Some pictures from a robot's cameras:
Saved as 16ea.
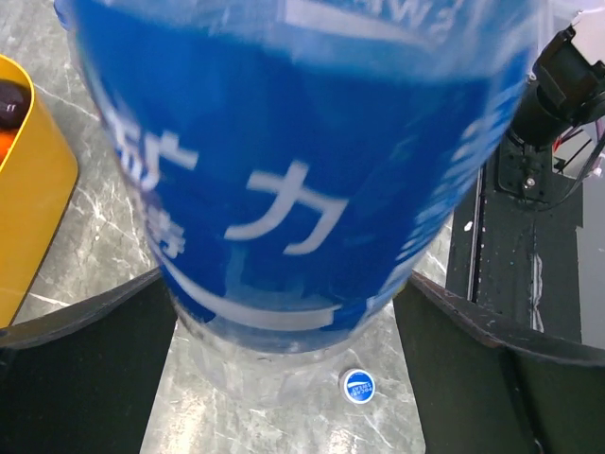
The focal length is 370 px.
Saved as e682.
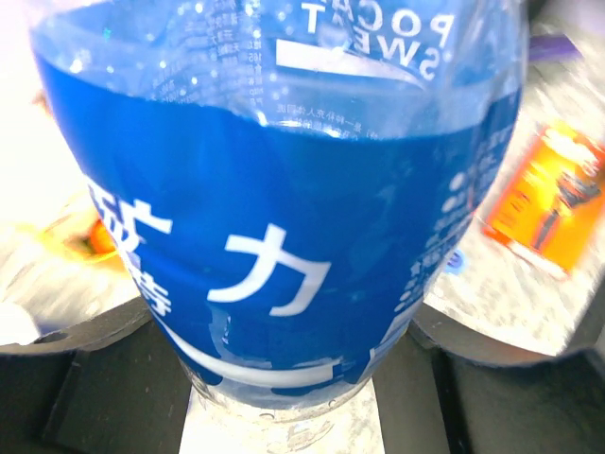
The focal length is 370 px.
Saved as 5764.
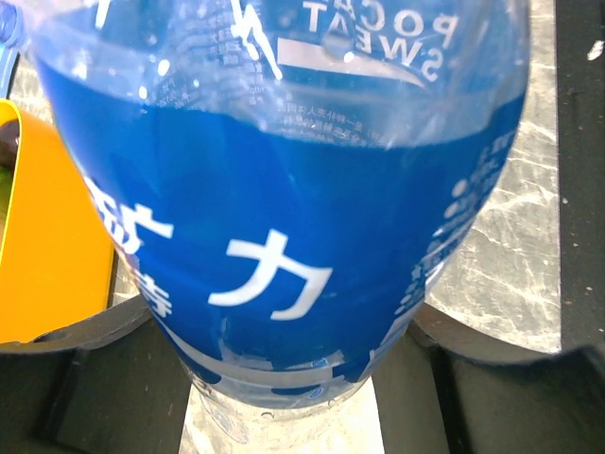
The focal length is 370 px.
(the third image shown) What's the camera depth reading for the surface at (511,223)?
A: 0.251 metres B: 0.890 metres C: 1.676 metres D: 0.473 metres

A

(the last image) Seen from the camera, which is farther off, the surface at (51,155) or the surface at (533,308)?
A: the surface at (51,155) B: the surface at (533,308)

A

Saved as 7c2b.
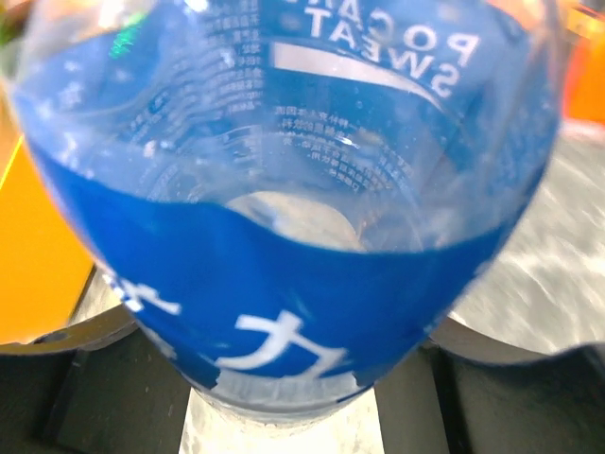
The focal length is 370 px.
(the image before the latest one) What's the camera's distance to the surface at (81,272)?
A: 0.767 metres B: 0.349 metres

B

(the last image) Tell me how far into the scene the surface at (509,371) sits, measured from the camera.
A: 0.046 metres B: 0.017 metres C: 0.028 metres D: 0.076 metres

A

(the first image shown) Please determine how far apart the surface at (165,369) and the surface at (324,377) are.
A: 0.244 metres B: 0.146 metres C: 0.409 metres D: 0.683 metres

B

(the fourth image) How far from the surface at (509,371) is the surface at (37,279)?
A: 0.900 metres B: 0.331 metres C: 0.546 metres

B

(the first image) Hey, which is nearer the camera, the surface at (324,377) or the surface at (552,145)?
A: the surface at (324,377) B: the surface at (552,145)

A

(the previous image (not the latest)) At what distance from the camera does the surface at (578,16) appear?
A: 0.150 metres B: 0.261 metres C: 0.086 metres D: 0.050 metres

B

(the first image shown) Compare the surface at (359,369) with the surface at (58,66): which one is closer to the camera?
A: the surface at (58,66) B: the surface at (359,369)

B

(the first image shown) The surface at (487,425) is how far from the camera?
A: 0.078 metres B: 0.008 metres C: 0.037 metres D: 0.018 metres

A

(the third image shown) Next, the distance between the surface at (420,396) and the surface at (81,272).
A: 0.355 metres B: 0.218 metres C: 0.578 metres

A

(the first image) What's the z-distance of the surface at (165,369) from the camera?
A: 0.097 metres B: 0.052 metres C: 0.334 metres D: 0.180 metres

C

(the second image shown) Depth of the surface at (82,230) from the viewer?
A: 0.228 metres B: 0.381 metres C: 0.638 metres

B

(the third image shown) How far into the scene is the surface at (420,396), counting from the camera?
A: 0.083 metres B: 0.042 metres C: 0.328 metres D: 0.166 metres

A

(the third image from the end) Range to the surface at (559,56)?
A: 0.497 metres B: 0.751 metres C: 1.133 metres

A

